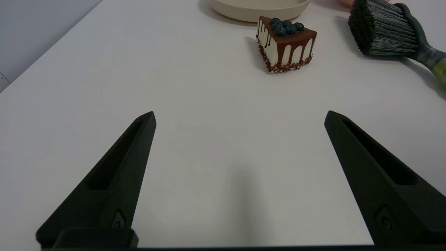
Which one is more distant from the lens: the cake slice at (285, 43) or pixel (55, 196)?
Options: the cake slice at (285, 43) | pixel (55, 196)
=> the cake slice at (285, 43)
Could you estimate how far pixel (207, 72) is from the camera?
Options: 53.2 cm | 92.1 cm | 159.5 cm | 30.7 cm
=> 30.7 cm
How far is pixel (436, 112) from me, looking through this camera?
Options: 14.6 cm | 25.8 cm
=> 25.8 cm
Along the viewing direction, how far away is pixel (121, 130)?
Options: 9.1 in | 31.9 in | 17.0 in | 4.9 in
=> 9.1 in
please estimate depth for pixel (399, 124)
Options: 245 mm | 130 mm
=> 245 mm
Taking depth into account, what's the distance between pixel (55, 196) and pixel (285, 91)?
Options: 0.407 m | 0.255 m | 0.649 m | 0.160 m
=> 0.255 m
